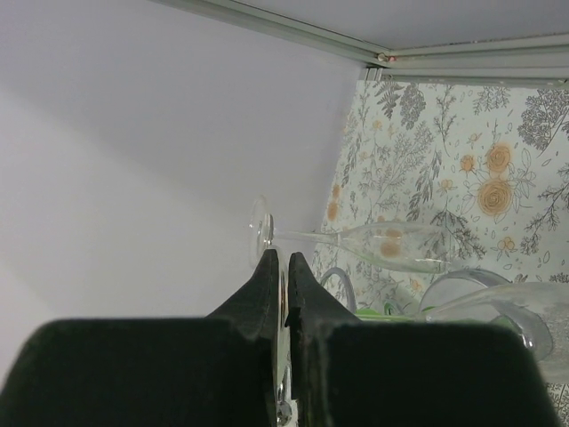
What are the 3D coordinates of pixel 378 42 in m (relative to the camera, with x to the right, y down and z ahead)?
(0.151, -0.291, 0.575)

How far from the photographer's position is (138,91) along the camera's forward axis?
56.4 cm

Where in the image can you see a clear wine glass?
(391, 245)

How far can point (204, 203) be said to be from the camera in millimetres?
668

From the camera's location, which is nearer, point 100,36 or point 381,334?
point 381,334

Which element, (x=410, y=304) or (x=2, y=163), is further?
(x=2, y=163)

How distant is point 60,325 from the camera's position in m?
0.035

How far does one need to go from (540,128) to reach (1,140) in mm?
711

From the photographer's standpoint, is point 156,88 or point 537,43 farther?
point 156,88

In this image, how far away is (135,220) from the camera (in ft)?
2.094

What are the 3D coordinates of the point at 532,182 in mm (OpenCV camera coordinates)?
(236, -33, 331)

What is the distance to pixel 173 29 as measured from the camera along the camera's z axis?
1.799 ft

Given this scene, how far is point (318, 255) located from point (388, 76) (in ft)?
1.216

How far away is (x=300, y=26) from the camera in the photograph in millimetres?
575

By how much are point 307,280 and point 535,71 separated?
37.2cm

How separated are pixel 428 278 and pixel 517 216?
13.8 centimetres

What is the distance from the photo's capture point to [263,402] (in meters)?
0.063

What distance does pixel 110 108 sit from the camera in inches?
22.06
